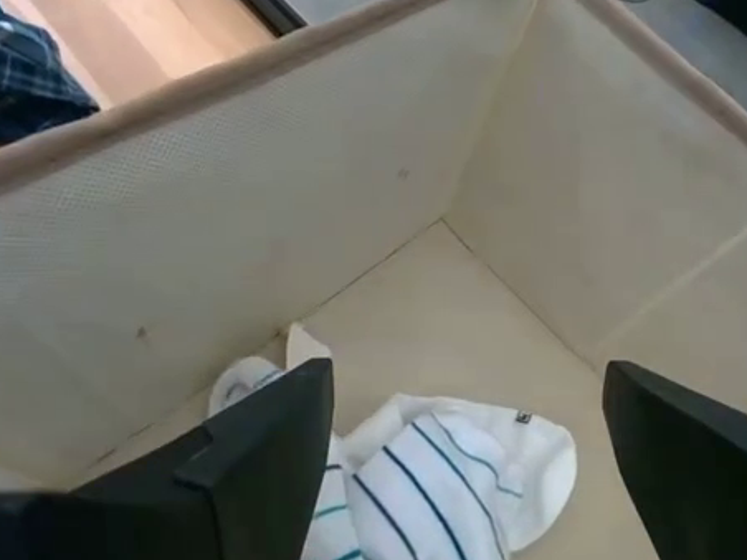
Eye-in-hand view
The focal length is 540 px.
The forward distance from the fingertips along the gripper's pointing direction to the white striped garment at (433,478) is 122 millimetres.
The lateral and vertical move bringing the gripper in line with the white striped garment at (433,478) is 6 millimetres to the left and 123 millimetres down.
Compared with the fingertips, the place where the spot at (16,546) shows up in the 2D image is lower.
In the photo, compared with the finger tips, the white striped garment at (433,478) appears lower.
